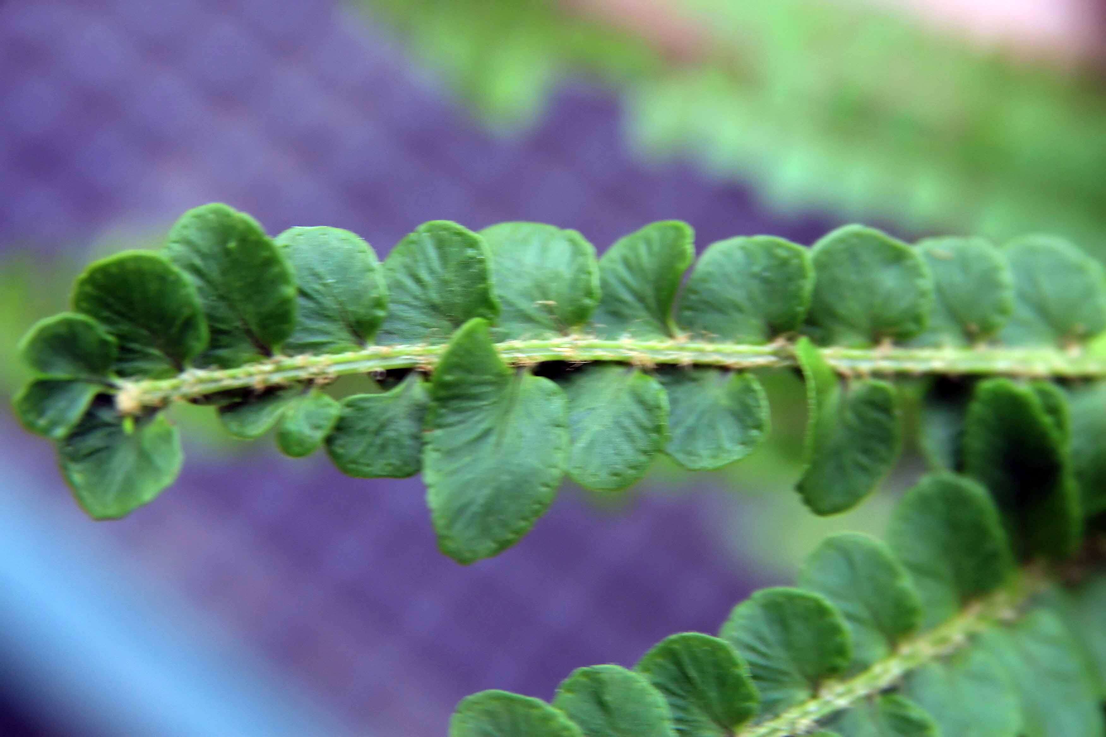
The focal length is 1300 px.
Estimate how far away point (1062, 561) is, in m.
0.14
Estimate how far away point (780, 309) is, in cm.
12.0
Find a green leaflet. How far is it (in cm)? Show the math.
Position in the image: (489, 446)
Endpoints: (487, 323), (487, 557)
Size in pixels = 557 - 323 = 234 px
Actual size ≈ 1.9 cm
Depth = focal length * actual size / size in pixels = 1300 * 1.9 / 234 = 10.6 cm
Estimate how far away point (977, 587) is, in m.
0.13
